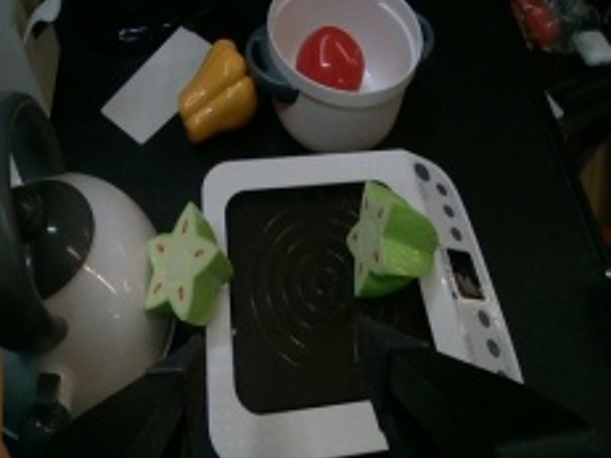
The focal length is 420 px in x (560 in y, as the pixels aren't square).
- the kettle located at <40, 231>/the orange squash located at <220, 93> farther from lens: The orange squash.
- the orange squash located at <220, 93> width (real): 5.6 centimetres.
